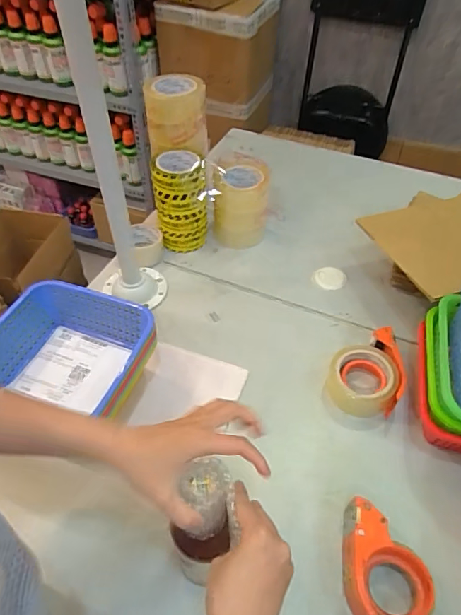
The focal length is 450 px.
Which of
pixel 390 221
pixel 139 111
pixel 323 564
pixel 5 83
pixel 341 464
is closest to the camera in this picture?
pixel 323 564

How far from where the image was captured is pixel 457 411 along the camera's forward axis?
0.595 m

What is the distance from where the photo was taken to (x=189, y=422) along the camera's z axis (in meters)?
0.428

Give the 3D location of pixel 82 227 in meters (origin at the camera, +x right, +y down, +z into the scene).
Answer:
(-0.618, -0.332, 1.873)

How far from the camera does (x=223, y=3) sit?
1368mm

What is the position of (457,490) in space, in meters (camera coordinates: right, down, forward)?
(0.326, 0.264, 0.645)

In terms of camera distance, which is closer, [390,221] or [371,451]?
[371,451]

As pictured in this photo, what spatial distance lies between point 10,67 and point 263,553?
1.717 metres

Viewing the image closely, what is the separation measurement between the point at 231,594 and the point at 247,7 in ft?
5.200

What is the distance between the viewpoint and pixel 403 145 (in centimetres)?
152.6

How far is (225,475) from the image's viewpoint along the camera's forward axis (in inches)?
16.87

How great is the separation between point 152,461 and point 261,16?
1.330 meters

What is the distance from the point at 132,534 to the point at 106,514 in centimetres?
4.6

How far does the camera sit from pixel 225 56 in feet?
4.319

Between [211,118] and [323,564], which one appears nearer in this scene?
[323,564]

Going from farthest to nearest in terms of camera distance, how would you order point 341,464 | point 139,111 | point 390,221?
point 139,111
point 390,221
point 341,464

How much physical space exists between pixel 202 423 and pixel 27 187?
1.911m

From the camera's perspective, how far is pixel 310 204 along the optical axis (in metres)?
1.076

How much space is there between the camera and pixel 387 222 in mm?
881

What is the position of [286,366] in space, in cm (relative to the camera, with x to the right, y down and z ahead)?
(9.5, 10.1, 76.7)

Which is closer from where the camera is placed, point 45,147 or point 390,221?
point 390,221

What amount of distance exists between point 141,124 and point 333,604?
1353 millimetres

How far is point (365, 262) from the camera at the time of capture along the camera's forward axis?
3.124 ft
